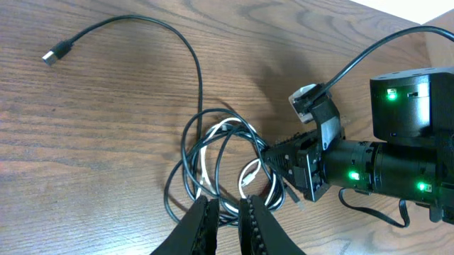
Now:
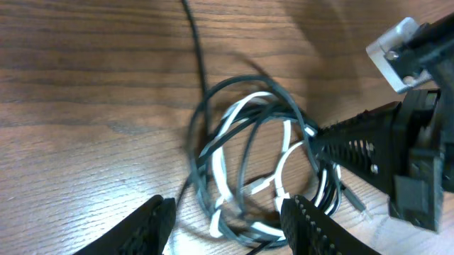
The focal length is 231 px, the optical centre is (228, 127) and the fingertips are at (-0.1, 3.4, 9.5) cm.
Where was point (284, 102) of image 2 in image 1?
[244, 126]
